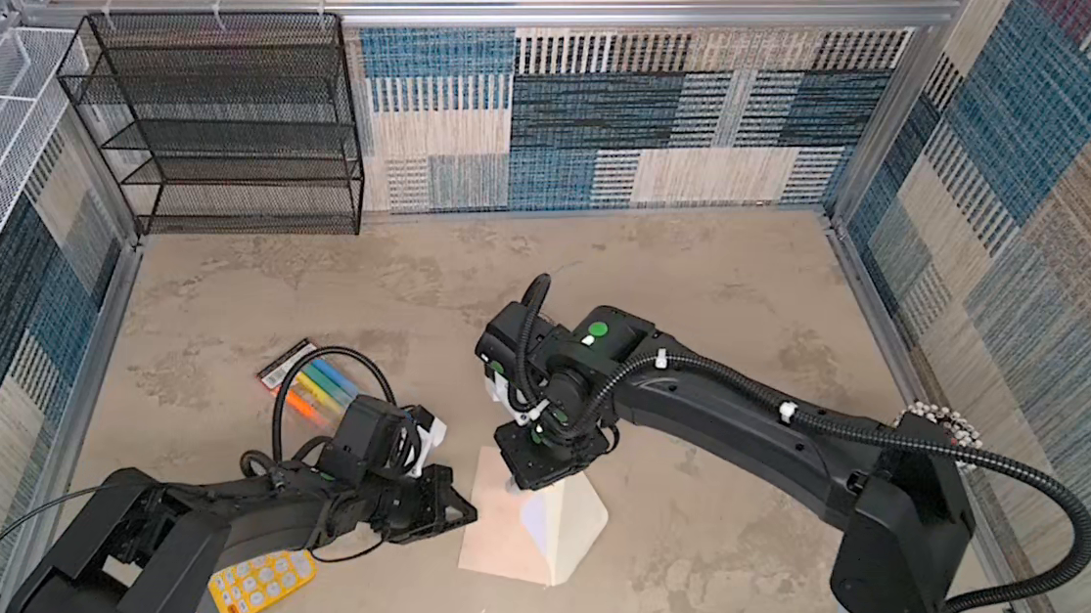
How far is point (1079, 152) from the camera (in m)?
0.782
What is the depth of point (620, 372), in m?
0.561
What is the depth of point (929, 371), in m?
1.049
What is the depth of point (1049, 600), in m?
0.849
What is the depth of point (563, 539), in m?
0.888
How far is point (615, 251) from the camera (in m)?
1.189
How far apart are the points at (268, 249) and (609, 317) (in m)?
0.729
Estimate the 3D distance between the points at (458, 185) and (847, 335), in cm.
63.0
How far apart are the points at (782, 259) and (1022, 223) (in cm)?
34.9
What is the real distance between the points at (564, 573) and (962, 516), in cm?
45.5
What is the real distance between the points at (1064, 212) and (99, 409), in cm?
119.5
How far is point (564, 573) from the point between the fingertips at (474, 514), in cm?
12.2
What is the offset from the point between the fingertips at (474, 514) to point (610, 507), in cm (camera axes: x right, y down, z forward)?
16.2, -0.8, 0.1
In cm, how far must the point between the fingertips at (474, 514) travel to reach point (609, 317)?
38.4
